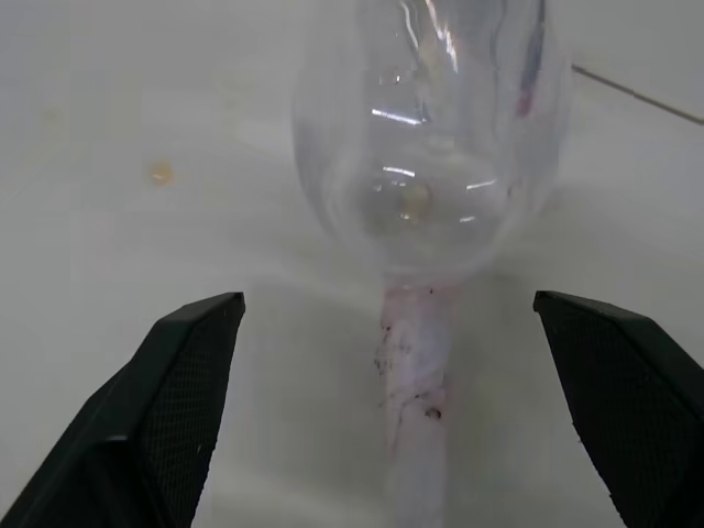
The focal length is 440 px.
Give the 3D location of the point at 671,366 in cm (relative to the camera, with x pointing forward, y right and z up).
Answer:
(6.5, 4.9, -1.6)

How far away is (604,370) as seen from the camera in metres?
0.077

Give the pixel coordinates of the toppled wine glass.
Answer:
(430, 164)

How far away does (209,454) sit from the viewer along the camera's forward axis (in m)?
0.078

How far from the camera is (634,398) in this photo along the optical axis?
70mm

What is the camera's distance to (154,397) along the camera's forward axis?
60mm

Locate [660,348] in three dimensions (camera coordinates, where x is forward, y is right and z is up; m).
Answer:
(0.069, 0.050, -0.014)

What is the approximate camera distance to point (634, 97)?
0.171 metres

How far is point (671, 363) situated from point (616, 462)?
20 millimetres

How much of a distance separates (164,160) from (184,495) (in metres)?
0.124

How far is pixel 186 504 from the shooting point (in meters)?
0.068

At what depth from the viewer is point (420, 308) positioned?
0.100 m

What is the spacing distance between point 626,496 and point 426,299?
0.051 meters

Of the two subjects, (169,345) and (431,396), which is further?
(431,396)

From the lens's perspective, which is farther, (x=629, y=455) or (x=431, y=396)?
(x=431, y=396)

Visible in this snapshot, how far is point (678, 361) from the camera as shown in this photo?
67 millimetres

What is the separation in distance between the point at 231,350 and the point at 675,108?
0.638ft
